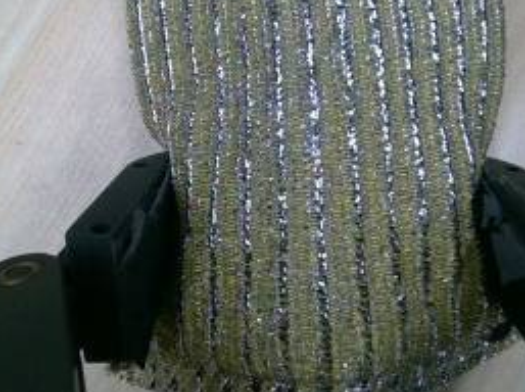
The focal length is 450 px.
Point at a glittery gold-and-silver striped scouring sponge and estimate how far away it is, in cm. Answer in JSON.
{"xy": [315, 23], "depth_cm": 8.4}
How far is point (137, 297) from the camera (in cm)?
7.0
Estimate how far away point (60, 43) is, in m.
0.120
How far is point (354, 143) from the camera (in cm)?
8.0
